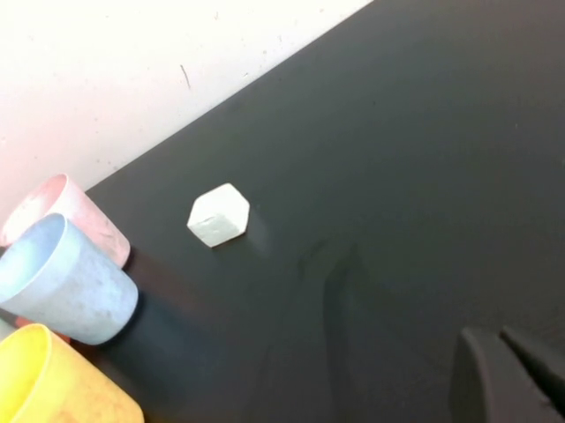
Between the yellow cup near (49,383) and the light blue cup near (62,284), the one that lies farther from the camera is the light blue cup.
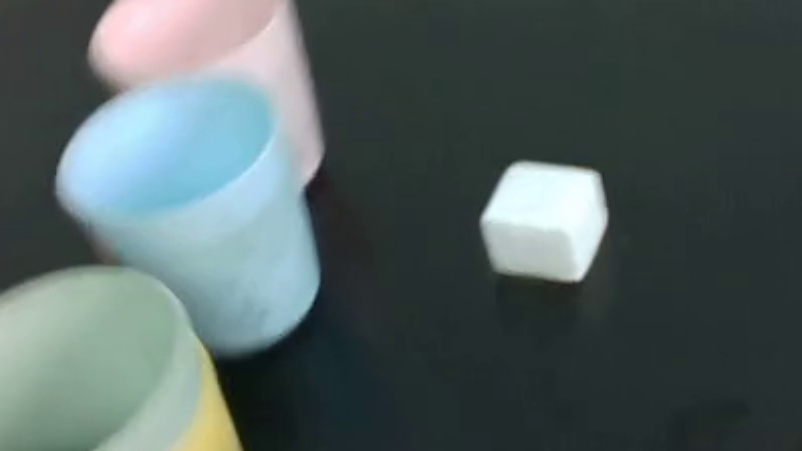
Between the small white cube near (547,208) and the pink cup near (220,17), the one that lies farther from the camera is the pink cup.
